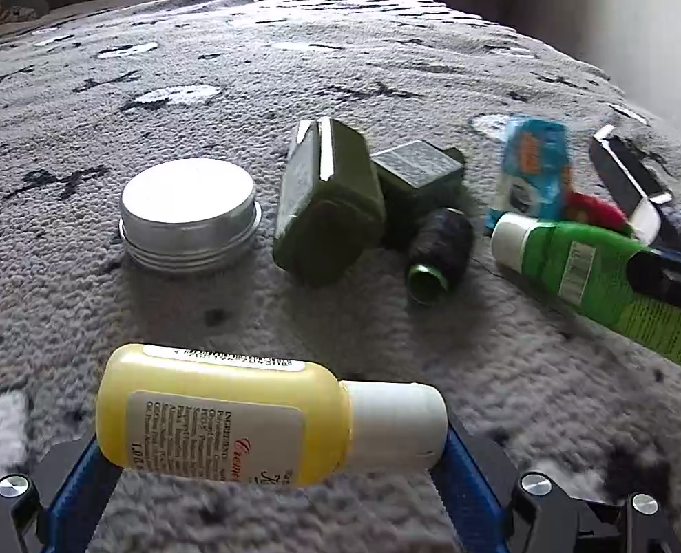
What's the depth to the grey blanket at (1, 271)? Its depth is about 0.172 m.
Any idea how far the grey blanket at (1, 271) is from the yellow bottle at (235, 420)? Looks like 0.183 m.
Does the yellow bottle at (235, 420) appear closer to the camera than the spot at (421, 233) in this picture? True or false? True.
